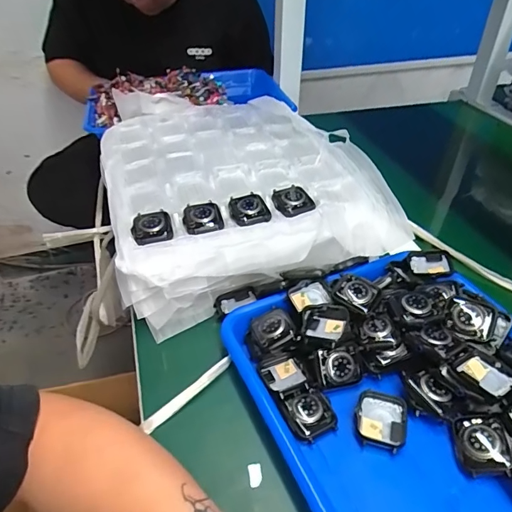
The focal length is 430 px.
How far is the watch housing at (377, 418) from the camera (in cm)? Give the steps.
Edges: (381, 393), (381, 447)
Physical size ≈ 4.3 cm
Size in pixels = 447 − 393 = 54 px
Depth = focal length × physical size / size in pixels = 430 × 4.3 / 54 = 34.2 cm
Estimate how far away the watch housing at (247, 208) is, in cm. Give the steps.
Edges: (229, 214), (267, 206)
Physical size ≈ 4.1 cm
Size in pixels = √((267 − 229)² + (214 − 206)²) = 39 px
Depth = focal length × physical size / size in pixels = 430 × 4.1 / 39 = 45.2 cm
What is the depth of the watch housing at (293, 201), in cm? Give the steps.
Edges: (275, 207), (308, 195)
Physical size ≈ 3.8 cm
Size in pixels = √((308 − 275)² + (207 − 195)²) = 35 px
Depth = focal length × physical size / size in pixels = 430 × 3.8 / 35 = 46.7 cm
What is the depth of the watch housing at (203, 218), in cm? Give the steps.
Edges: (182, 222), (221, 215)
Physical size ≈ 4.1 cm
Size in pixels = √((221 − 182)² + (222 − 215)²) = 40 px
Depth = focal length × physical size / size in pixels = 430 × 4.1 / 40 = 44.1 cm
